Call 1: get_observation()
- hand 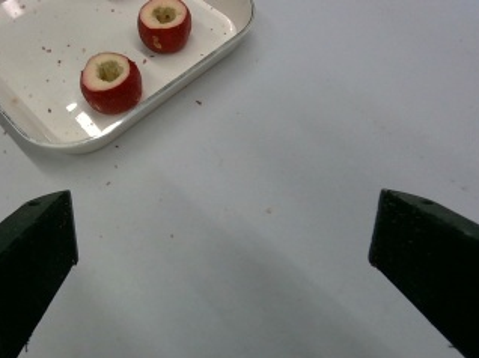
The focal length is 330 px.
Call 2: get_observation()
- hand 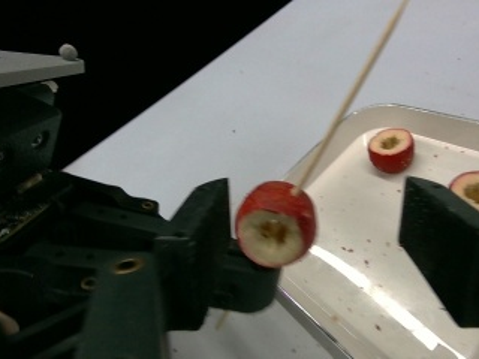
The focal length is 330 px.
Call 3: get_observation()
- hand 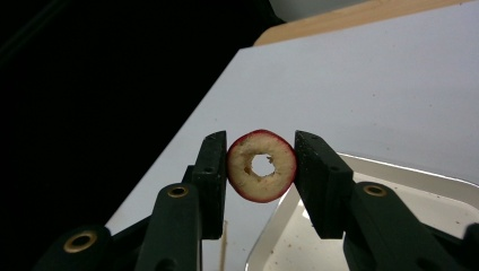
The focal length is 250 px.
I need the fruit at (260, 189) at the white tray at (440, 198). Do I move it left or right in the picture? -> right
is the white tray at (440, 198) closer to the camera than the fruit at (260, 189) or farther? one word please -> farther
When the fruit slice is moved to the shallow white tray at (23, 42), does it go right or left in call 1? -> left
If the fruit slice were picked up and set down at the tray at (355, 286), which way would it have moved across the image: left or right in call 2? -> right
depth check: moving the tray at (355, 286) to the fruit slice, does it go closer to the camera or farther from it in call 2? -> closer
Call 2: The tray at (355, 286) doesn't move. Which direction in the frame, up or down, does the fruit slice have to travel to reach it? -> down
